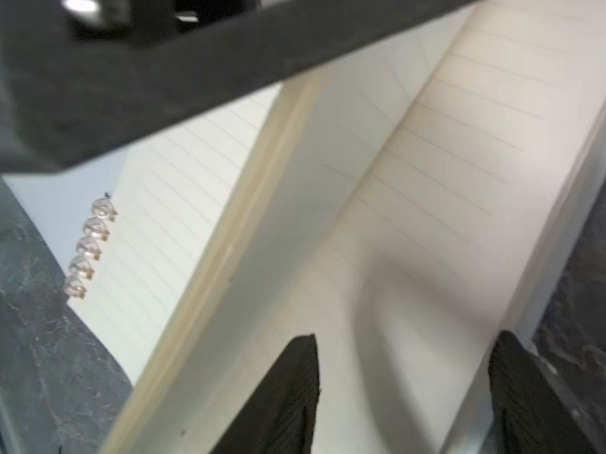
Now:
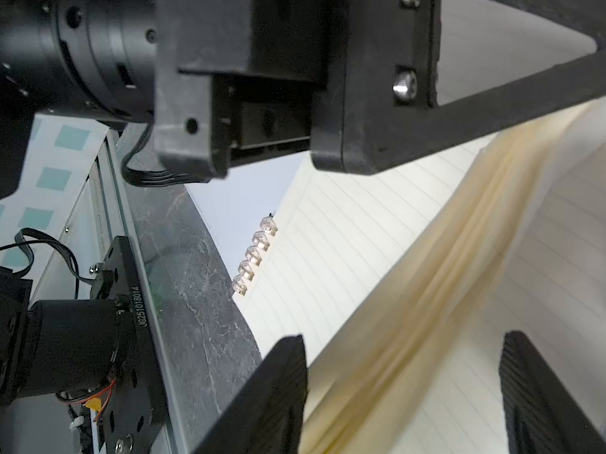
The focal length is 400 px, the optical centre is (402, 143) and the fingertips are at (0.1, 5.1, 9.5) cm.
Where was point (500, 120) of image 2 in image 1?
[295, 58]
